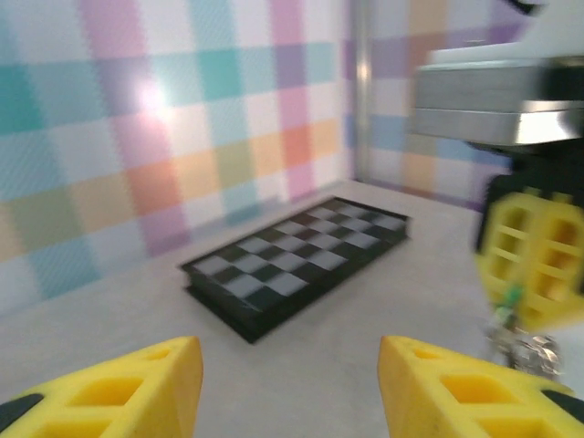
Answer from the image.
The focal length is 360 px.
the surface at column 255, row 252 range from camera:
562 mm
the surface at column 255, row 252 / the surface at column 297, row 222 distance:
121 mm
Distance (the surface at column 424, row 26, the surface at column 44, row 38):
708 mm
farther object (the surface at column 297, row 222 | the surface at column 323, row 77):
The surface at column 323, row 77
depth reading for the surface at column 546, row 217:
143 mm
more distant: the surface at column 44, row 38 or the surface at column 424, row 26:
The surface at column 424, row 26
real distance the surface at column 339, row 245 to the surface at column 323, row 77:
483 mm
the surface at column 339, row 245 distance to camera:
557 mm
